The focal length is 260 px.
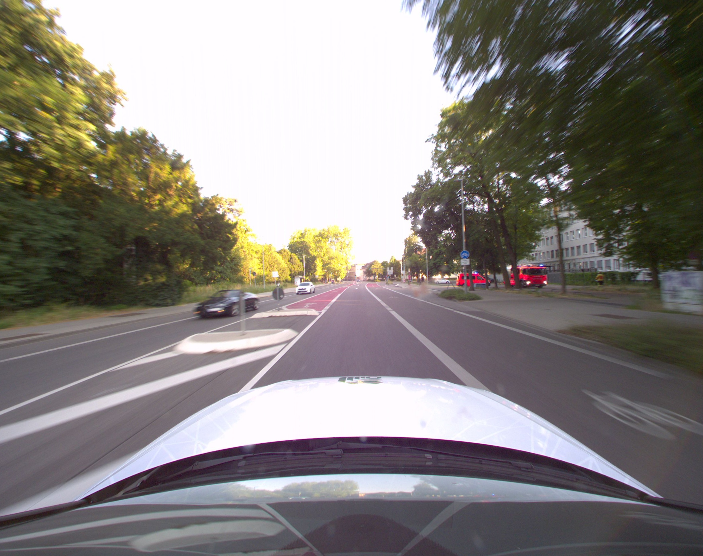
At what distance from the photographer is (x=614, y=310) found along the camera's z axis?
10166 mm

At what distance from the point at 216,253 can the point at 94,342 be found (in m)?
10.8

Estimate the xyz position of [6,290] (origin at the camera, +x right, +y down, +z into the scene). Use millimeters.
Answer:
(-13478, 513, 10131)

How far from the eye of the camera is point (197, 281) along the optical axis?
157 ft

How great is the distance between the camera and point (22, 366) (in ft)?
18.5

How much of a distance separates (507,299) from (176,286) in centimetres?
2279

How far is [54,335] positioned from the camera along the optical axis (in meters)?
9.09

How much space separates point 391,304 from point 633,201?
38.8ft

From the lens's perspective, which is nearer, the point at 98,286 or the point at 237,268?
the point at 98,286

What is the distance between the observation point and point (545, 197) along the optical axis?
6.26 m

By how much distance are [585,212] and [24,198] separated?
21310 millimetres

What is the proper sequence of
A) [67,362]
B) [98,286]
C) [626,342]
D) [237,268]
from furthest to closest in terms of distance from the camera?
[237,268] > [98,286] > [67,362] > [626,342]

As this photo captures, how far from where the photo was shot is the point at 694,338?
4.33 meters

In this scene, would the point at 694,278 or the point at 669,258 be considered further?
the point at 669,258

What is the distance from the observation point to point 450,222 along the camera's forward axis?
27812mm

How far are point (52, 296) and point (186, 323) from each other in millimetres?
8553

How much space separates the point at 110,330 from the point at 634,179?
16538 millimetres

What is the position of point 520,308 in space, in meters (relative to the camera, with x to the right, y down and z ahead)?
(7.85, 1.51, 12.59)

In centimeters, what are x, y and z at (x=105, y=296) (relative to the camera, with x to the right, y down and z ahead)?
(-1825, 144, 1914)

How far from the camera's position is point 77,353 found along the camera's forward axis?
6486 mm

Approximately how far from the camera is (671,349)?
14.4 ft

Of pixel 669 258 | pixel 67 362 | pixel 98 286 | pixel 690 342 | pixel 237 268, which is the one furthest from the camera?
pixel 237 268
